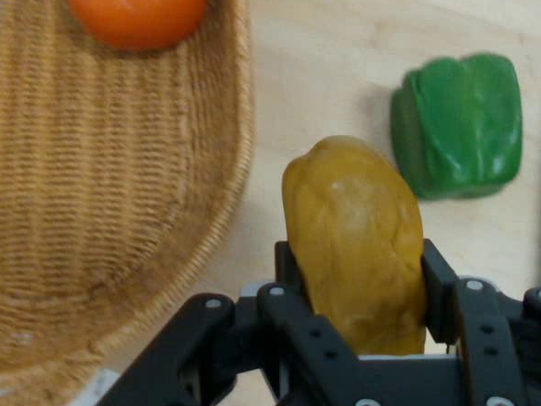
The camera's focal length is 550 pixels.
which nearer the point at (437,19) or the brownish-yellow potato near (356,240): The brownish-yellow potato near (356,240)
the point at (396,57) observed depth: 15 inches
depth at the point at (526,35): 15 inches
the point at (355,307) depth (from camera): 6 inches
